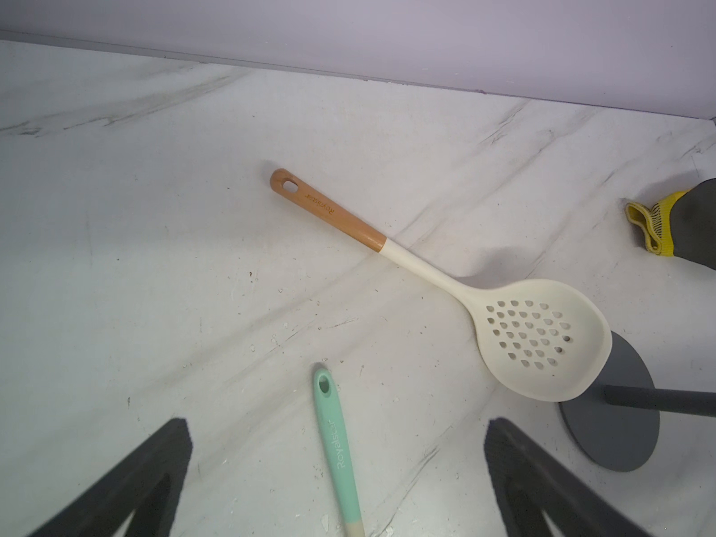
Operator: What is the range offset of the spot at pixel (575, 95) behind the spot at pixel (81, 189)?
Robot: 8.8 inches
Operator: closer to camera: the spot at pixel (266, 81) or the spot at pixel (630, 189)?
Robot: the spot at pixel (266, 81)
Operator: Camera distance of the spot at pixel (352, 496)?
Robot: 9.7 inches
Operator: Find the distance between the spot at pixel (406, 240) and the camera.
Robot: 13.0 inches
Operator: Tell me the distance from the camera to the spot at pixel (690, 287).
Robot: 17.5 inches
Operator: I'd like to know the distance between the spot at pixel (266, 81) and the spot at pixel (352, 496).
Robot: 15.2 inches
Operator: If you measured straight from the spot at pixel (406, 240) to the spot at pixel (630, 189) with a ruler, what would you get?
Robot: 14.9 inches
